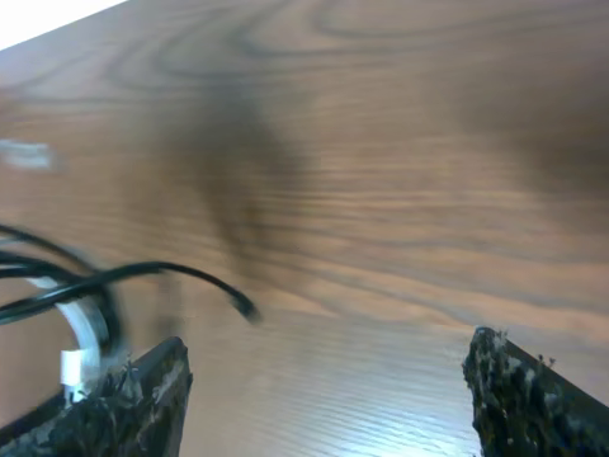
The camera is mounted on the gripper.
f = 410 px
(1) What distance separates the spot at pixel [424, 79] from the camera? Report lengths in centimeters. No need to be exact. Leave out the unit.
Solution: 29
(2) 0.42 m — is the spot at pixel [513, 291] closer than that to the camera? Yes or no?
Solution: yes
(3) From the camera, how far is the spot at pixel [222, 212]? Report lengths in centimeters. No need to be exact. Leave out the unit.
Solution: 36
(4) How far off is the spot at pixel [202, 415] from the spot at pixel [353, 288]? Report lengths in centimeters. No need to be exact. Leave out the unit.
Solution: 16
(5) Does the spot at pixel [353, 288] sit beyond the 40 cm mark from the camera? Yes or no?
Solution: no
